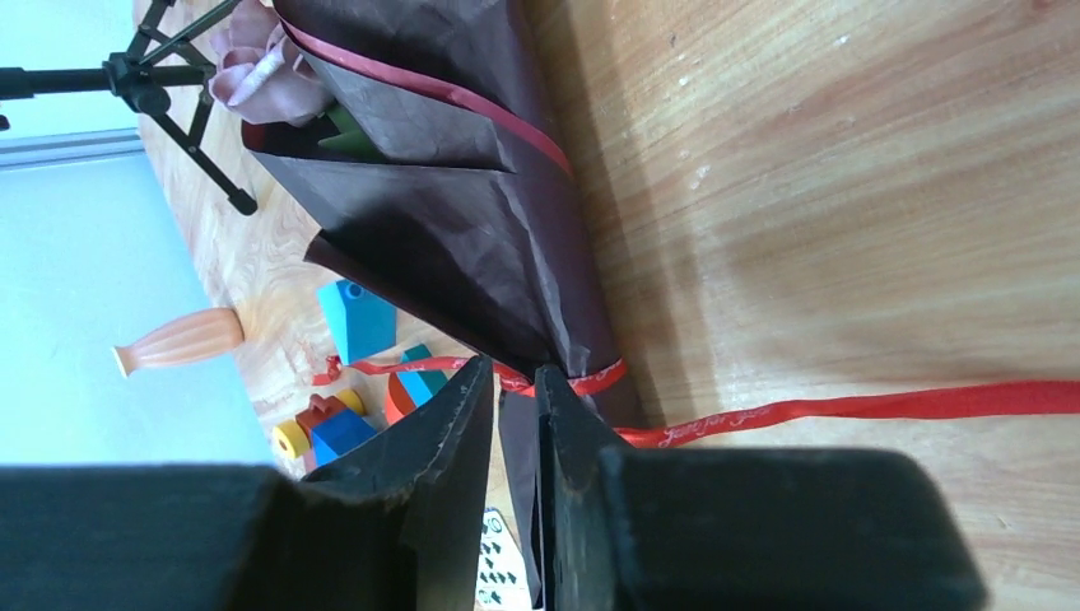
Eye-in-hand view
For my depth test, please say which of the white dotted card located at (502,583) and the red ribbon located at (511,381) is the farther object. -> The white dotted card.
